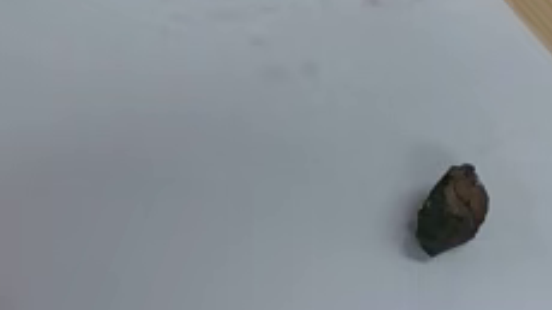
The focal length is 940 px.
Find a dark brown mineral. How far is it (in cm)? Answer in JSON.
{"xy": [452, 210], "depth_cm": 27.8}
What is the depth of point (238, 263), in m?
0.287
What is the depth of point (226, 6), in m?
0.326
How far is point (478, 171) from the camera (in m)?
0.306
